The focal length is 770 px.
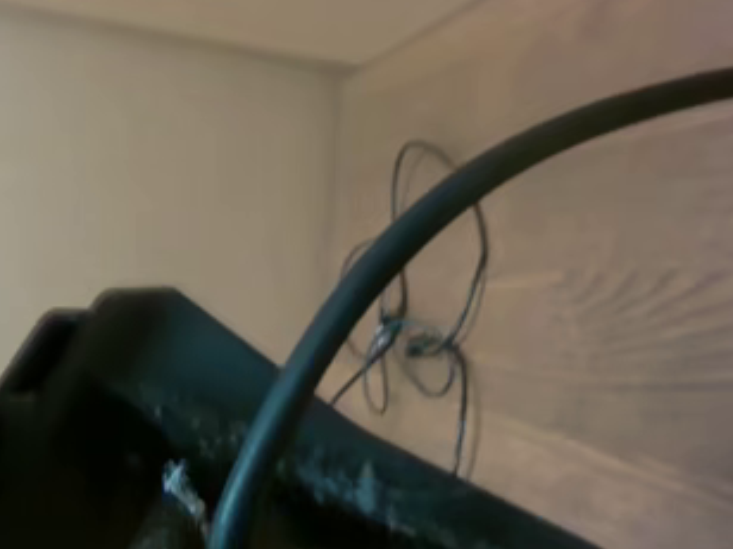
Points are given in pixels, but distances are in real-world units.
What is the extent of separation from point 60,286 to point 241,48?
376mm

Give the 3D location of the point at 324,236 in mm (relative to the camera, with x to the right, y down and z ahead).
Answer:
(-59, -51, 1046)

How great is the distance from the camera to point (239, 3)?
0.789 m

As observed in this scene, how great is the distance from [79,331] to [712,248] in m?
0.443

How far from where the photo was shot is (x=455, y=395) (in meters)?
0.731

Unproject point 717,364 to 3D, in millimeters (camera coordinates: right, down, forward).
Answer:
(198, 52, 486)

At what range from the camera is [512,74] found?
68.8 centimetres

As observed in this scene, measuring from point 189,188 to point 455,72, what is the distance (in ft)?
1.255

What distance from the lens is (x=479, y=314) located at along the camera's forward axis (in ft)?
2.324

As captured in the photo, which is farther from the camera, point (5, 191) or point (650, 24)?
point (5, 191)

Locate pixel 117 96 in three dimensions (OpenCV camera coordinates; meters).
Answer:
(-0.314, -0.226, 0.936)

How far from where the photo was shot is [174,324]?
0.123m

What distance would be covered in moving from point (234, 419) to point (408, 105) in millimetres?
776

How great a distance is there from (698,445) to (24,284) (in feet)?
2.427

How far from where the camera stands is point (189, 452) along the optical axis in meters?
0.118

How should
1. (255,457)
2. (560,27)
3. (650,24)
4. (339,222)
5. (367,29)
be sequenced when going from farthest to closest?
1. (339,222)
2. (367,29)
3. (560,27)
4. (650,24)
5. (255,457)

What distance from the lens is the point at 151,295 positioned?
0.416ft

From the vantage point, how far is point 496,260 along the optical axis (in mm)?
688

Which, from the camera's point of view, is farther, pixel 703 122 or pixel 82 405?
pixel 703 122

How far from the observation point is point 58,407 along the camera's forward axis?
120 mm

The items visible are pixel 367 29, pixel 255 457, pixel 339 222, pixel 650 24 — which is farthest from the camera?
pixel 339 222

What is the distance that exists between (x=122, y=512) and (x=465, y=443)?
61.0 cm

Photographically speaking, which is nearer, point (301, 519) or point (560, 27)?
point (301, 519)
